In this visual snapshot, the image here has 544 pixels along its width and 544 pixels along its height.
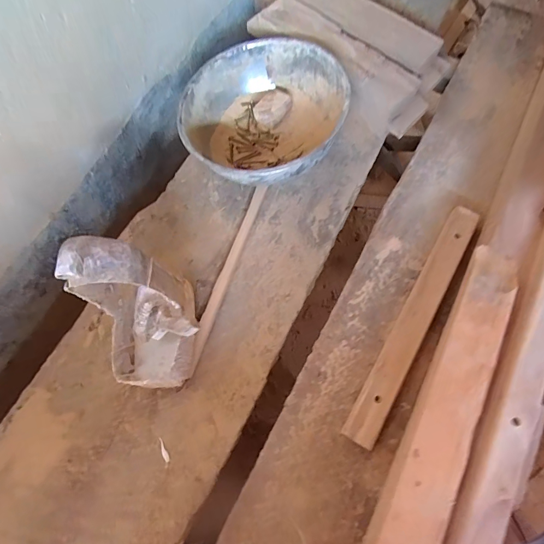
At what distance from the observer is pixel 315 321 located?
48.14 inches

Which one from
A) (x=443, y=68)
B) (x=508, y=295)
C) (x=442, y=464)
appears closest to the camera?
(x=442, y=464)

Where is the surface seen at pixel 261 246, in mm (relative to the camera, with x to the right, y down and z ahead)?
(-17, -43, 604)

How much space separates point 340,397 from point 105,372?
35.4 cm

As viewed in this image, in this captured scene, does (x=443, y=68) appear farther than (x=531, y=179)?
Yes

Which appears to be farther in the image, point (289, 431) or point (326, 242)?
point (326, 242)

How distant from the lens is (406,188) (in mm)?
633

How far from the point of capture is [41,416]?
53.3 cm

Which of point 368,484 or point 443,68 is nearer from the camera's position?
point 368,484

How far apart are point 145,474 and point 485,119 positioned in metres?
0.810

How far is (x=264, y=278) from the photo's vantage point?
1.932 ft

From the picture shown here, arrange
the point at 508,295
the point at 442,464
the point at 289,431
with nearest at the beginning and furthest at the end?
the point at 442,464 < the point at 508,295 < the point at 289,431

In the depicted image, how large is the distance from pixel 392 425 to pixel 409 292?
19.8cm

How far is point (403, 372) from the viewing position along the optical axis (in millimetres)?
505

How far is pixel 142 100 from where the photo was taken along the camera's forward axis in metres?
0.637

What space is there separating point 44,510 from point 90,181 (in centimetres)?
49.7

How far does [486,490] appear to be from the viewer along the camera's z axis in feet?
1.282

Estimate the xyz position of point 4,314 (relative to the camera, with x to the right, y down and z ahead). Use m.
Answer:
(-0.446, 0.072, 0.605)

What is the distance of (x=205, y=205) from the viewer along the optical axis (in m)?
0.627

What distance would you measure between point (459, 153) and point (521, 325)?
0.338 m

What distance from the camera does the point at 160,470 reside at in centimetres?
50.0

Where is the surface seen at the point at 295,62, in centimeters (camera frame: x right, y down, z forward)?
(4.0, -35.7, 61.8)

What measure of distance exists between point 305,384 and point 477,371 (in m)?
0.226
